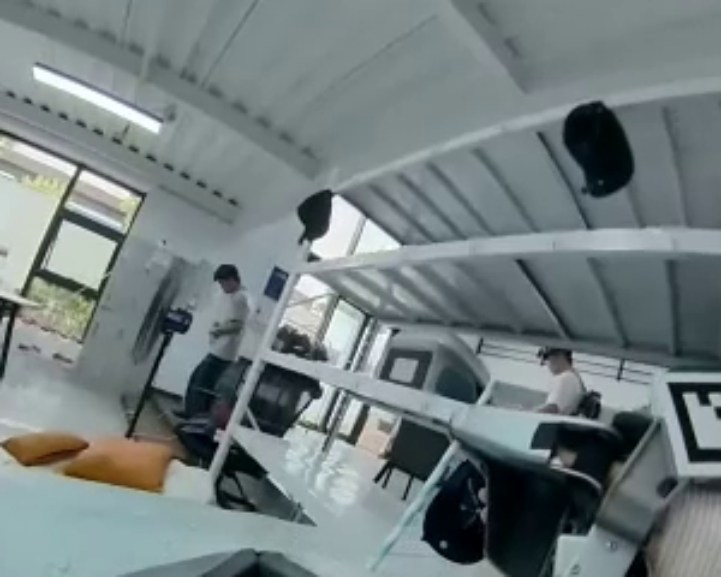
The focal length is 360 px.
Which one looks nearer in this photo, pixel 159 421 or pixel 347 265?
pixel 347 265

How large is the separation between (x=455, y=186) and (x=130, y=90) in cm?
311.6

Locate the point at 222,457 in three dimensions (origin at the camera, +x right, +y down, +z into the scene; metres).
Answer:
(-0.569, 0.720, 1.355)

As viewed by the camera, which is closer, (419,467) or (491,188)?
(491,188)

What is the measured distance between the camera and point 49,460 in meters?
0.902

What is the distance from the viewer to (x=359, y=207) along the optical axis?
1.892 meters

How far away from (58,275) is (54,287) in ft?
0.519

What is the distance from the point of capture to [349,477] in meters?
1.422

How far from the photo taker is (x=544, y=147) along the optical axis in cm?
113.8

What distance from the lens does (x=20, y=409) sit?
1.709 meters

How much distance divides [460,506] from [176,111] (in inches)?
150.36

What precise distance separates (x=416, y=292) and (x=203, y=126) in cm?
299.1

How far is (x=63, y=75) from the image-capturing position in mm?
2207

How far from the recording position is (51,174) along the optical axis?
3.490m

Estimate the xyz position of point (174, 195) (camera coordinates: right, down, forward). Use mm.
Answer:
(-2262, -1278, 4266)

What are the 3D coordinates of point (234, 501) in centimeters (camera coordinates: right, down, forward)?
(-64.9, 116.4, 167.8)

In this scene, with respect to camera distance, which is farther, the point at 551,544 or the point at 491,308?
the point at 491,308

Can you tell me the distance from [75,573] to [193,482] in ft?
3.909

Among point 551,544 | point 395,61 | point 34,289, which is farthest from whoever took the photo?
point 34,289

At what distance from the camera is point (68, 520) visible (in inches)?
11.15

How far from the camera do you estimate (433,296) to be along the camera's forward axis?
146.4cm

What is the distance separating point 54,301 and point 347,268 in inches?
154.83

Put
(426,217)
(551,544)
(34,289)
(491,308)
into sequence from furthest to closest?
1. (34,289)
2. (426,217)
3. (491,308)
4. (551,544)
